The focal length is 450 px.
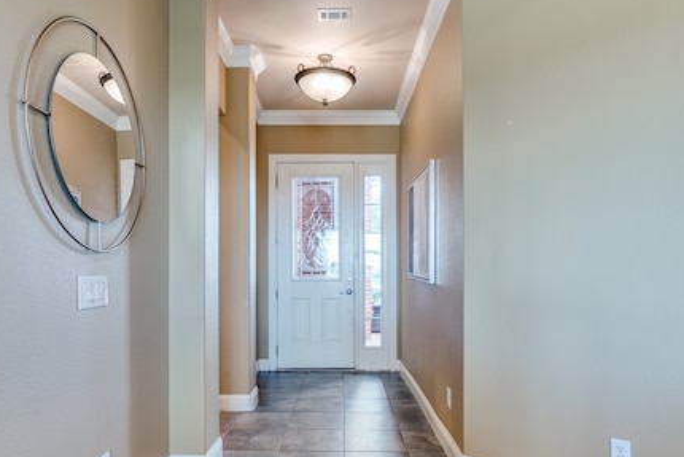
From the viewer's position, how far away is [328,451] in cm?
260

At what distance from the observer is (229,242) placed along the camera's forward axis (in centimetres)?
345

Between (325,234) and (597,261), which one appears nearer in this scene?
(597,261)

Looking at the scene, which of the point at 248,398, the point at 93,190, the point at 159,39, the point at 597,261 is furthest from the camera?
the point at 248,398

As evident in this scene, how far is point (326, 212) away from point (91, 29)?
3.22 m

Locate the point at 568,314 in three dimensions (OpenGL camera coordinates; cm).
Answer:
(100, -39, -196)

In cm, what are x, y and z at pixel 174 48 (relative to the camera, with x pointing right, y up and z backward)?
(-87, 92, -240)

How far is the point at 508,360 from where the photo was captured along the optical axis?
2.12 meters

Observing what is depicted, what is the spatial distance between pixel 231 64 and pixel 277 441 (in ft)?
9.06

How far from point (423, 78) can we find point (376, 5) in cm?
73

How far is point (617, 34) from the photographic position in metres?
1.93

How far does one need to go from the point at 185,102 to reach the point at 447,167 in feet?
4.97

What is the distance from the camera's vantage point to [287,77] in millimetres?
3977

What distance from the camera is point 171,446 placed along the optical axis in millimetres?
2227

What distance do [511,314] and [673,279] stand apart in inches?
25.5

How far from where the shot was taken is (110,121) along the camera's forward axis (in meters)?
1.76

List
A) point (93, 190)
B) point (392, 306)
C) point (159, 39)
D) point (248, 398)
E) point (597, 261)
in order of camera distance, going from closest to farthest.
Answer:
1. point (93, 190)
2. point (597, 261)
3. point (159, 39)
4. point (248, 398)
5. point (392, 306)

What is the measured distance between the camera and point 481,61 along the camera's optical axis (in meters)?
2.31

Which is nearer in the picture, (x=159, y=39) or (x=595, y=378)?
(x=595, y=378)

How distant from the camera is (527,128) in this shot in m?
2.14

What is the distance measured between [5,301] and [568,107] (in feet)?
7.25

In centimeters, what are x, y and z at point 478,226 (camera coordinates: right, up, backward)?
(68, 0, -225)

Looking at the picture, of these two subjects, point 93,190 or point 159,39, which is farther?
point 159,39
